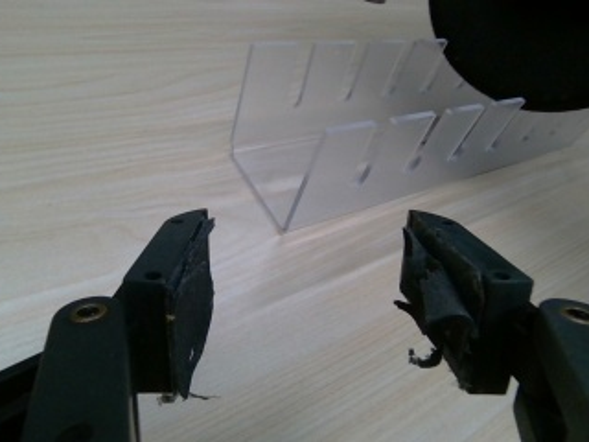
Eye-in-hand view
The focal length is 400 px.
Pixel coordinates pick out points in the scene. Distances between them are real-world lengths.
Find the distance between pixel [216, 225] and pixel [225, 197].
approx. 2.1 cm
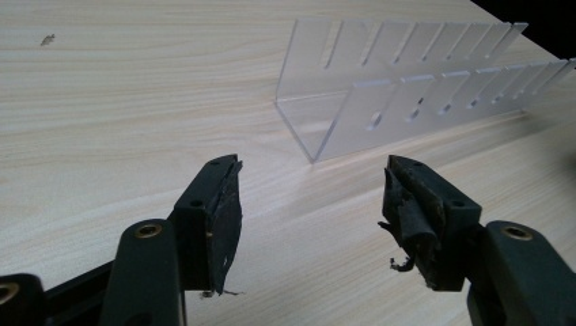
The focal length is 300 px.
Find the distance between pixel [473, 265] and pixel [118, 22].
approx. 30.5 cm
